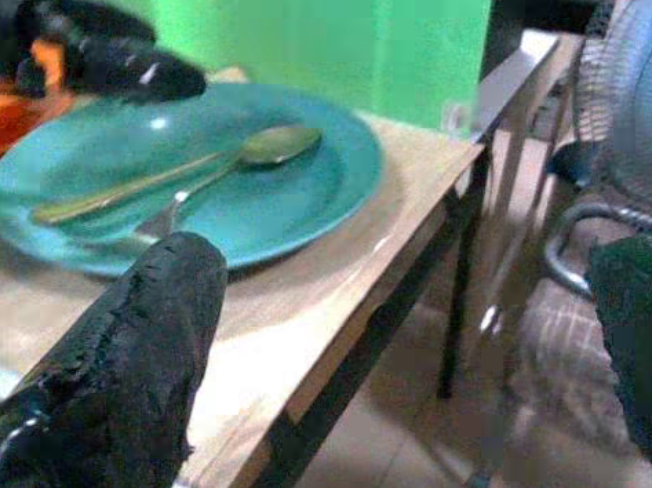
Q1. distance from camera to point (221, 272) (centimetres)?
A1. 10.0

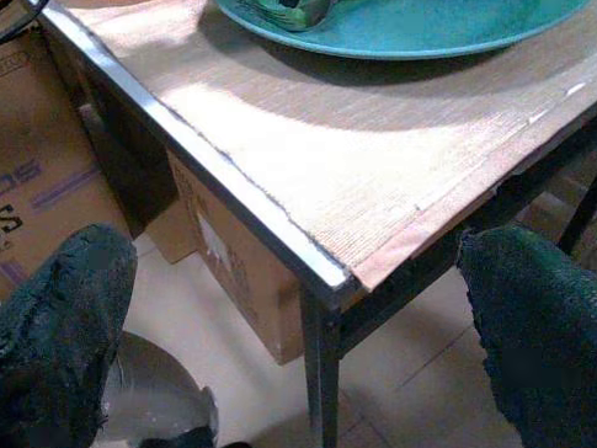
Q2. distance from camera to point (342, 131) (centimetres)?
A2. 25.8

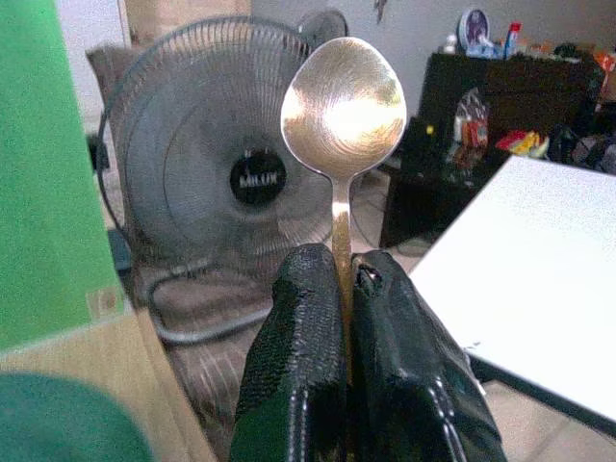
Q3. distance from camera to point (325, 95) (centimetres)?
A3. 12.7

